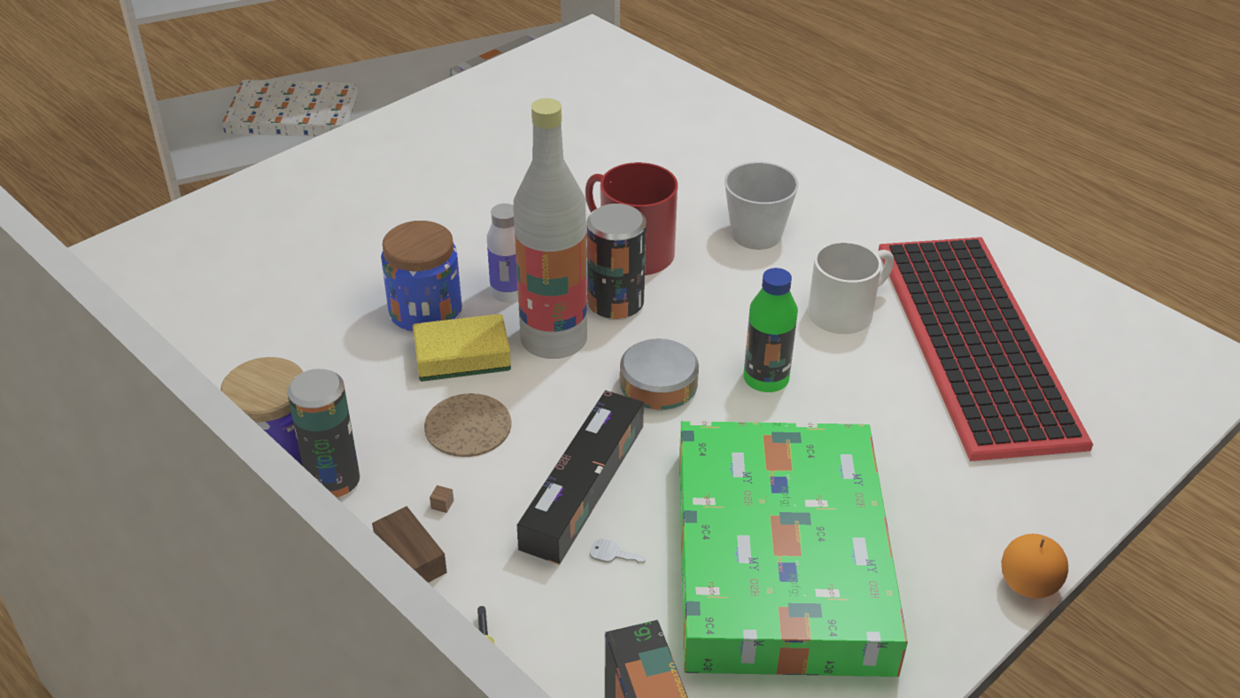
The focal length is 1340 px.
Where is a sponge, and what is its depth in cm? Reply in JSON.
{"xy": [461, 347], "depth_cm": 146.4}
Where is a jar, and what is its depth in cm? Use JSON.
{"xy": [421, 274], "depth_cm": 146.8}
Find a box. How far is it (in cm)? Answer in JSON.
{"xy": [580, 477], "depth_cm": 131.0}
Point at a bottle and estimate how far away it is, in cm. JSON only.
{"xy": [550, 244], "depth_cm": 139.1}
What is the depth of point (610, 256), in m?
1.48
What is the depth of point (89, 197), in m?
2.90
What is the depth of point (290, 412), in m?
1.31
